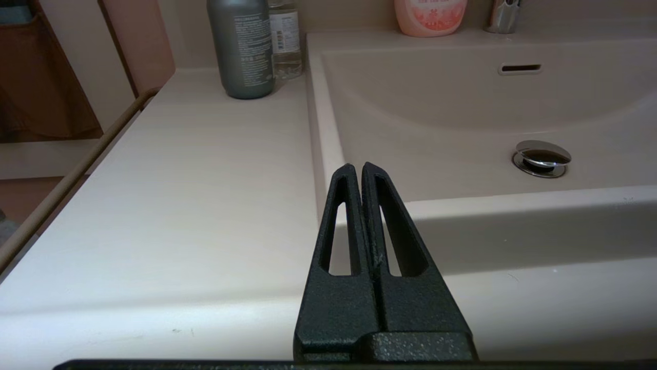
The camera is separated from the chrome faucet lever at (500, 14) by 51 cm.
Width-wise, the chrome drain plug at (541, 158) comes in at 7 cm.
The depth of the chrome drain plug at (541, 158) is 44 cm.
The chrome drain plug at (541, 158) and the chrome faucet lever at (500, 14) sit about 24 cm from each other.
